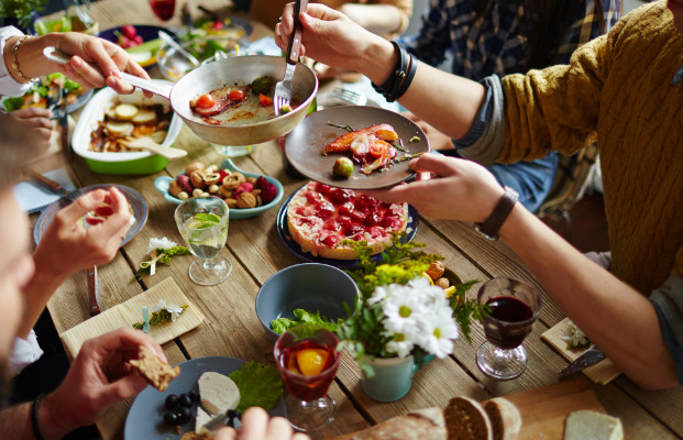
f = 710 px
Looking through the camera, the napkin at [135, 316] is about 112.9 centimeters away.
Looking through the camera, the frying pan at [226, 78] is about 124.0 centimeters away.
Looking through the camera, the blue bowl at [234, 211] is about 127.6 centimeters away.
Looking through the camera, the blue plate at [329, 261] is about 120.0 centimeters away.
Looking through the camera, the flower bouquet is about 88.2 centimeters away.
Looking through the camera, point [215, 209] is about 122.3 centimeters away.
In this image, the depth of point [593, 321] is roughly 100.9 centimeters.
